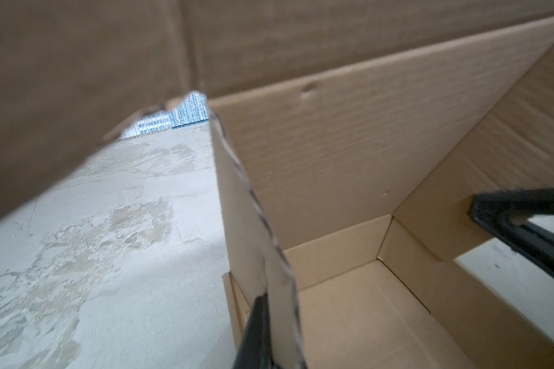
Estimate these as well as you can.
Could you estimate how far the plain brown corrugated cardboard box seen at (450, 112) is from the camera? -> 10 centimeters.
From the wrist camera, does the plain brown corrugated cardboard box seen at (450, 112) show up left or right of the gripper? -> Right.
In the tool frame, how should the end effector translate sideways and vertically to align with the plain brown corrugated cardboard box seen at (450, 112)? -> Right by 8 centimeters and up by 6 centimeters.
